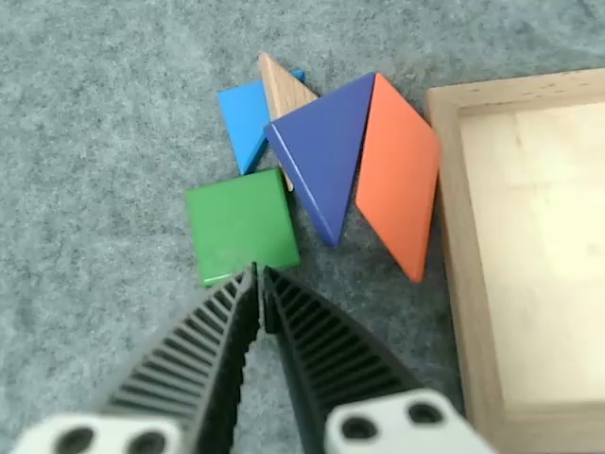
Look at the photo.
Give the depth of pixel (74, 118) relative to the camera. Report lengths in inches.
Estimated at 6.8 in.
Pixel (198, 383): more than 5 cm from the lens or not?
yep
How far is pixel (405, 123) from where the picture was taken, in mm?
Approximately 148 mm.
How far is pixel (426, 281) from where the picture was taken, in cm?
Maybe 14.6 cm.
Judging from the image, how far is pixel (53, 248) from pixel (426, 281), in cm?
The distance is about 13.9 cm.
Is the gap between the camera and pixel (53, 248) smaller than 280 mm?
yep
